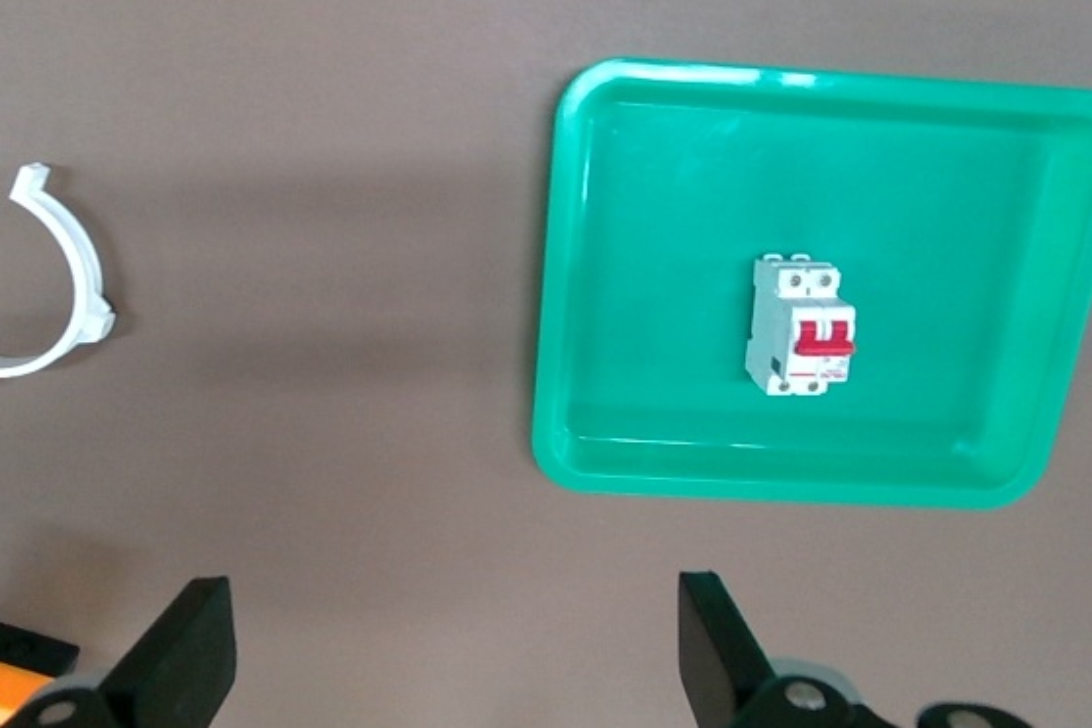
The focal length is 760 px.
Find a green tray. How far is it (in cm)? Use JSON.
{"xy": [959, 202], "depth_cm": 46.1}
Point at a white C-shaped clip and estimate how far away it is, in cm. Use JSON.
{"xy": [91, 323], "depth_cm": 45.5}
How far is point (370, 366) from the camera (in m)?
0.483
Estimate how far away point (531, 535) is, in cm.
51.7
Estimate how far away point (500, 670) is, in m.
0.546
